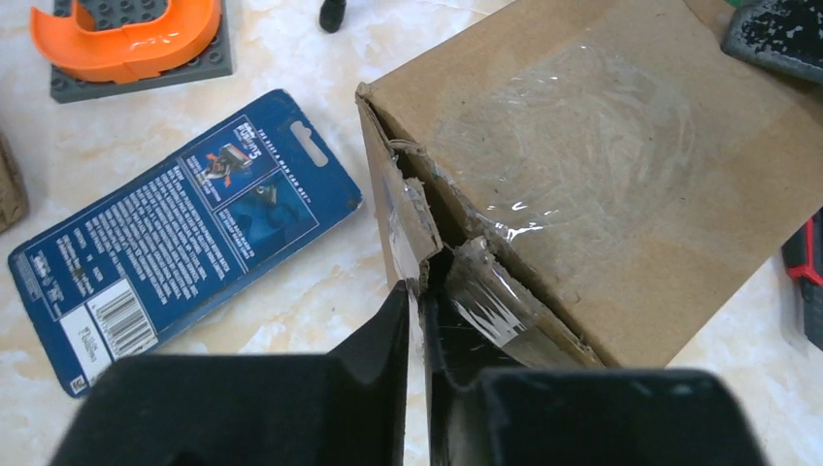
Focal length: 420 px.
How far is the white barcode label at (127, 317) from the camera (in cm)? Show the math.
Actual span ≈ 2.6 cm
Opposite edges: (102, 331), (144, 309)
Span in pixels = √((144 − 102)² + (331 − 309)²) = 47 px
Depth = focal length × actual span ÷ span in pixels = 420 × 2.6 ÷ 47 = 23.2 cm
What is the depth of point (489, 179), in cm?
9.7
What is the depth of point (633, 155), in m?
0.101
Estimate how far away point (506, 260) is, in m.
0.095
